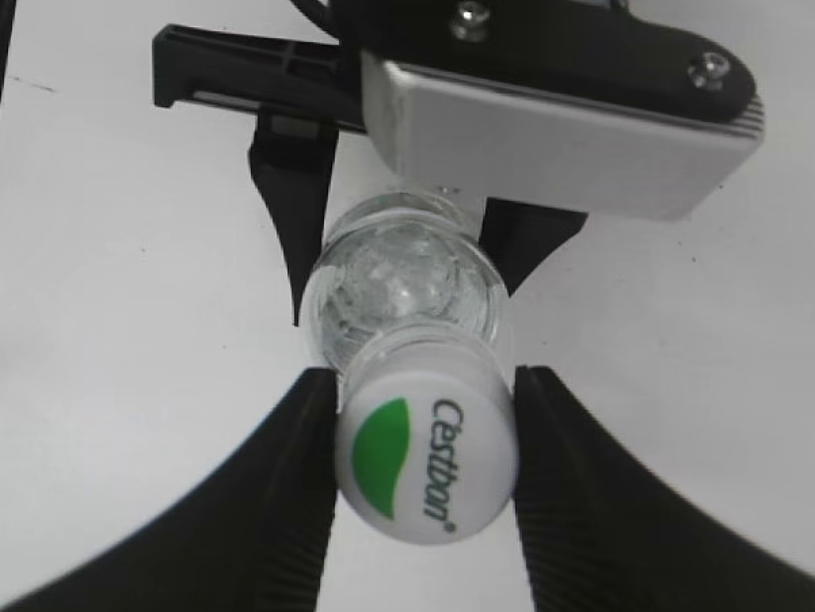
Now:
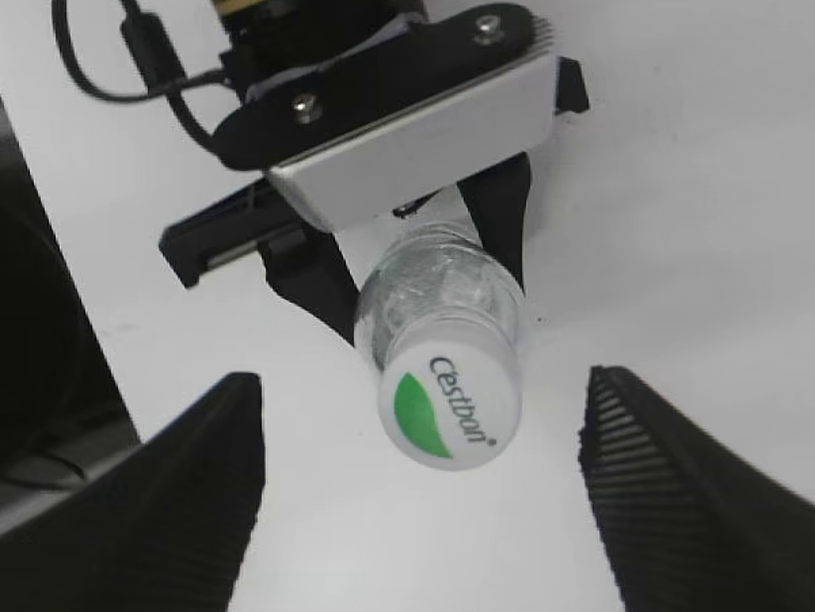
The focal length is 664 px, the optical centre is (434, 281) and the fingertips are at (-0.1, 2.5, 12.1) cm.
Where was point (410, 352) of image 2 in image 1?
[417, 374]
